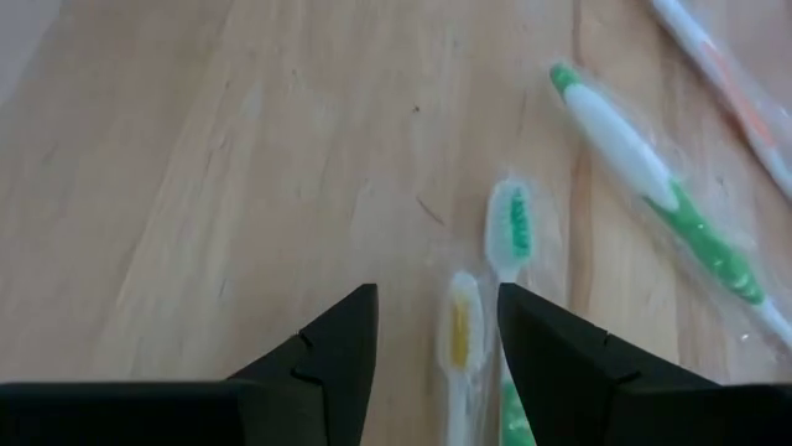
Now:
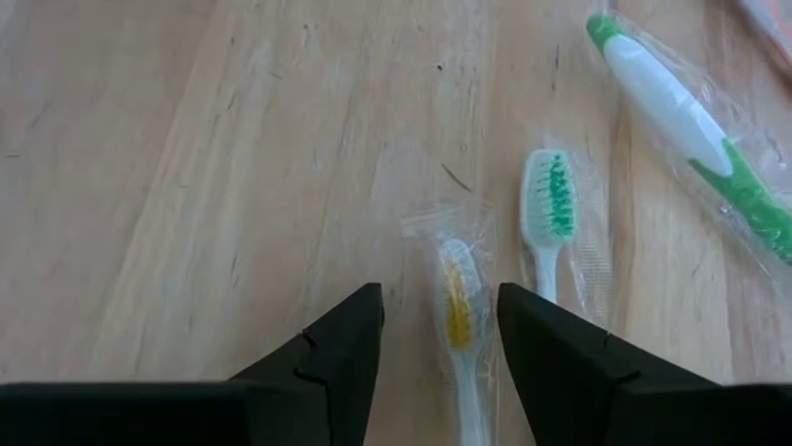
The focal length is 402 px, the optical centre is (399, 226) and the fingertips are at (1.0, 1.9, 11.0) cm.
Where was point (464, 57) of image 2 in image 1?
[439, 100]
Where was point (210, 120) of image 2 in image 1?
[205, 160]
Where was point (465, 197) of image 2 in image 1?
[436, 226]
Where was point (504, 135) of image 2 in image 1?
[473, 171]
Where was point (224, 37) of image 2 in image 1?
[220, 82]
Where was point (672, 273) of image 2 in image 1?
[627, 296]
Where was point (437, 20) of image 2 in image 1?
[415, 66]
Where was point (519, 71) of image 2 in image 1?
[489, 112]
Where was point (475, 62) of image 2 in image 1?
[449, 104]
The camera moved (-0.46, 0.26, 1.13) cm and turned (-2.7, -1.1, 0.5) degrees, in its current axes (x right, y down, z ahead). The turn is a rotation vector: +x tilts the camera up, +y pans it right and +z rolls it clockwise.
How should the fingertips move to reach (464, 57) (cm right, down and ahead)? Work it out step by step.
In image 1: (439, 100)
Lens distortion: small
Without the rotation = (439, 100) rotated by (2.7, 1.1, -0.5) degrees = (446, 78)
Shift in y = 78 - 57 = 21 px
Pixels from centre = 78 - 226 = -148 px
Depth = (focal length × move down - pixels from centre × move ahead) / shift = (402 × 0.26 - (-148) × 1.13) / 21 = (104.52 - (-167.24)) / 21 = 271.76 / 21 = 12.9 cm
Right of the camera = (x - centre x) × depth / focal length = (464 - 399) × 12.9 / 402 = 2.1 cm
Down from the camera = (y - centre y) × depth / focal length = (57 - 226) × 12.9 / 402 = -5.4 cm
From the fingertips = (right, down, depth) - fingertips = (2.1, -5.4, 12.9) - (1.0, 1.9, 11.0) = (1.1, -7.3, 1.9) cm
Is that point where the fingertips would close? no
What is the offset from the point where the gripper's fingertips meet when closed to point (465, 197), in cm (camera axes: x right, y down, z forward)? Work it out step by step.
In image 1: (436, 226)
Lens distortion: small
Without the rotation = (436, 226) rotated by (2.7, 1.1, -0.5) degrees = (444, 207)
Shift in x = 444 - 465 = -21 px
Pixels from centre = 444 - 399 = 45 px
Depth = (focal length × move right - pixels from centre × move ahead) / shift = (402 × (-0.46) - 45 × 1.13) / (-21) = (-184.92 - 50.85) / (-21) = -235.77 / (-21) = 11.2 cm
Right of the camera = (x - centre x) × depth / focal length = (465 - 399) × 11.2 / 402 = 1.8 cm
Down from the camera = (y - centre y) × depth / focal length = (197 - 226) × 11.2 / 402 = -0.8 cm
From the fingertips = (right, down, depth) - fingertips = (1.8, -0.8, 11.2) - (1.0, 1.9, 11.0) = (0.8, -2.7, 0.2) cm
Is that point where the fingertips would close? no
